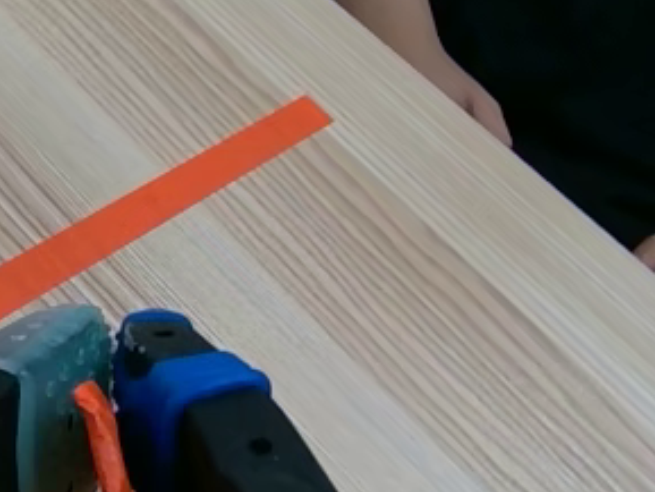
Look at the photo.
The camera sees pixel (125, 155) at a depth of 15 inches.
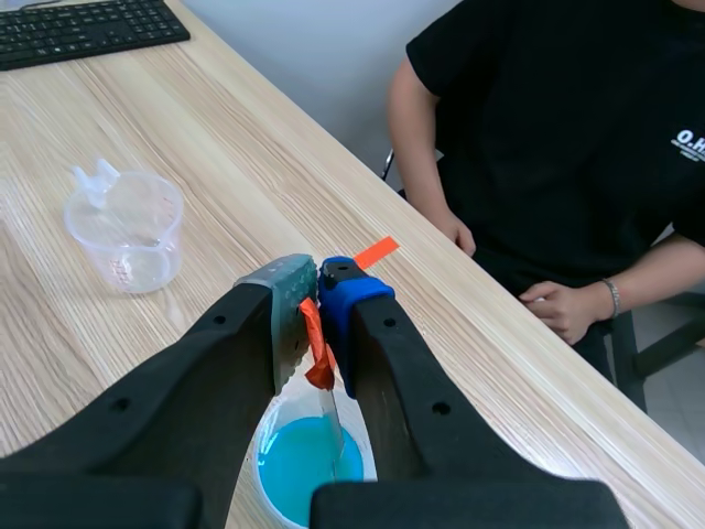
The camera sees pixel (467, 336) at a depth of 18 inches.
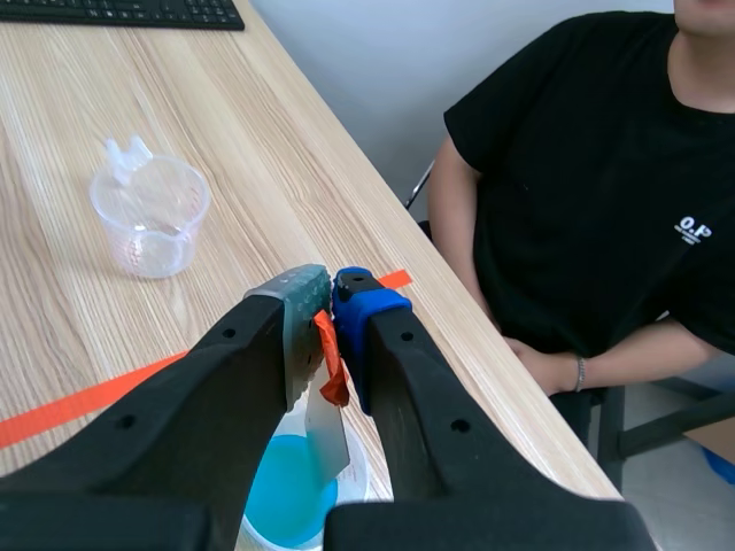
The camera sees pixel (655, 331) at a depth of 27 inches.
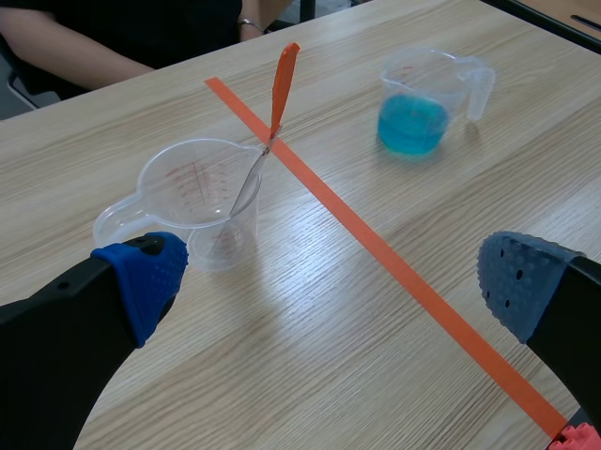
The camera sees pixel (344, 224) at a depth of 14 inches.
